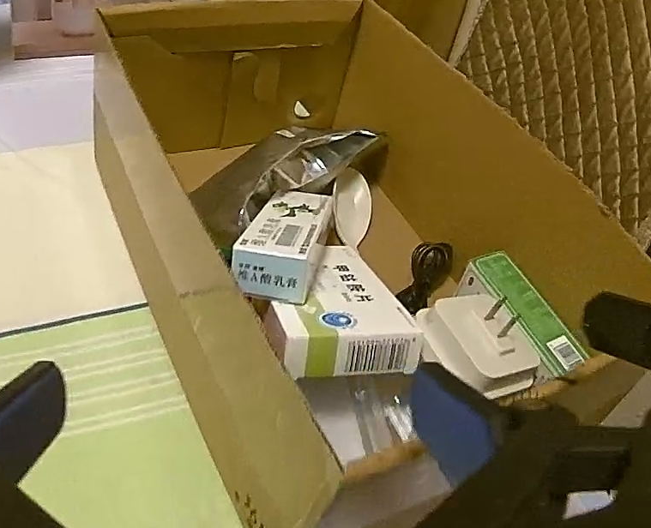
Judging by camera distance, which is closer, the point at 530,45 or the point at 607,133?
the point at 607,133

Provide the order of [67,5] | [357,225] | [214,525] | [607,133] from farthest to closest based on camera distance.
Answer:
[607,133]
[67,5]
[357,225]
[214,525]

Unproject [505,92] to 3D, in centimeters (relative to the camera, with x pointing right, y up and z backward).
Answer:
(25.9, 23.8, -86.1)

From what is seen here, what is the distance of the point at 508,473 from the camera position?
0.271 ft

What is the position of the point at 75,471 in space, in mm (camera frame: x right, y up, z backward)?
(-123, -107, -294)

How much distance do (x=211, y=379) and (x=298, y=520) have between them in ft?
0.278

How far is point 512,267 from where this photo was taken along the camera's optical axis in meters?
0.386

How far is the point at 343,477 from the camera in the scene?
0.616 ft

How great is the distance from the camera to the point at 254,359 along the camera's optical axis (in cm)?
22.8

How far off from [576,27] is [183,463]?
2.348 feet

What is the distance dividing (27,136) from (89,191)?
8.5cm

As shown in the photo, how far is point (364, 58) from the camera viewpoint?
0.485 m

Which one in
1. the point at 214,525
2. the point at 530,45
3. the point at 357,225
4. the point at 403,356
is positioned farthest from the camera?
the point at 530,45

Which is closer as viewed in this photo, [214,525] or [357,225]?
[214,525]

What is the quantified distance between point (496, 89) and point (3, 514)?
90.0 centimetres

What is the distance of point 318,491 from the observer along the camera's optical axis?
20.4 centimetres

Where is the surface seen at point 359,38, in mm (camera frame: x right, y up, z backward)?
(30, 176, -481)

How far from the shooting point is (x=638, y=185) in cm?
70.6

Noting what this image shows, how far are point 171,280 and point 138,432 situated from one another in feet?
0.281

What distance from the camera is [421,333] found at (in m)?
0.319

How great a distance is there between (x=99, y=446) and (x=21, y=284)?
12.3 cm

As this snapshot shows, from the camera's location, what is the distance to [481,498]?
0.252 feet
